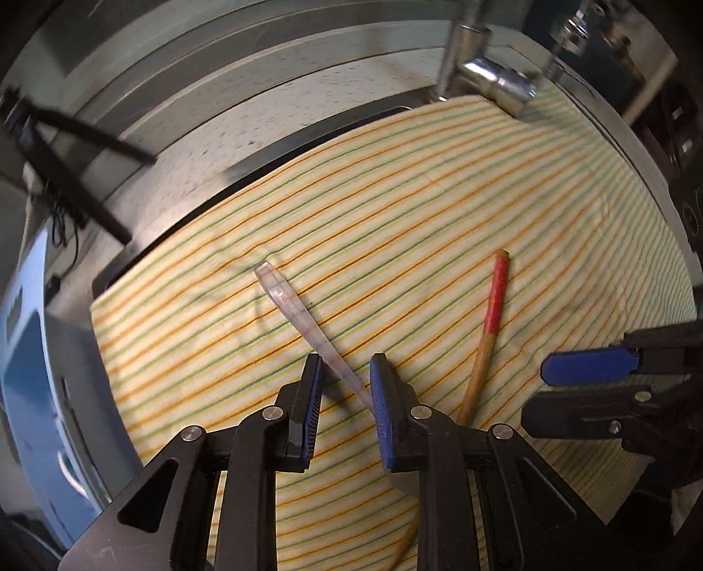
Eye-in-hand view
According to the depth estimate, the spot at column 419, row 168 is 152 mm from the camera.
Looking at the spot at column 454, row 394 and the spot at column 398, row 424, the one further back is the spot at column 454, row 394.
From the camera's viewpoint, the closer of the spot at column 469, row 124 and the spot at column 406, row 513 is the spot at column 406, row 513.
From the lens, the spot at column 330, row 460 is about 114 mm away.
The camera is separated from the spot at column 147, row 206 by 197 mm.
